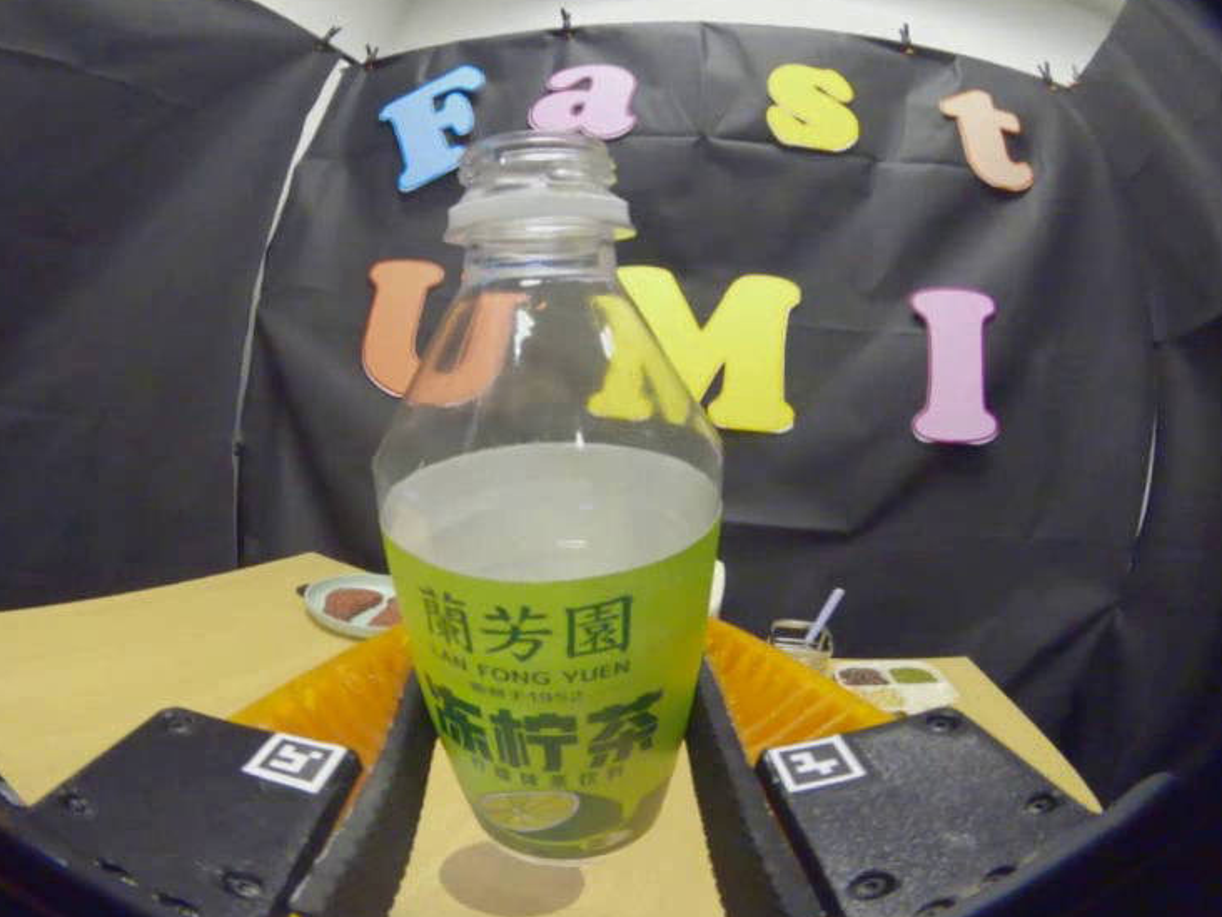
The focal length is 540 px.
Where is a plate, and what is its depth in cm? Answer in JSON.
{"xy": [378, 583], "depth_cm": 76.2}
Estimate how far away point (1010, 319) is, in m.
0.648
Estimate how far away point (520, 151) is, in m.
0.092
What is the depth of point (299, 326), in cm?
103.1
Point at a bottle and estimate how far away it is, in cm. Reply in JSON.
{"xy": [548, 458], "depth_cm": 8.1}
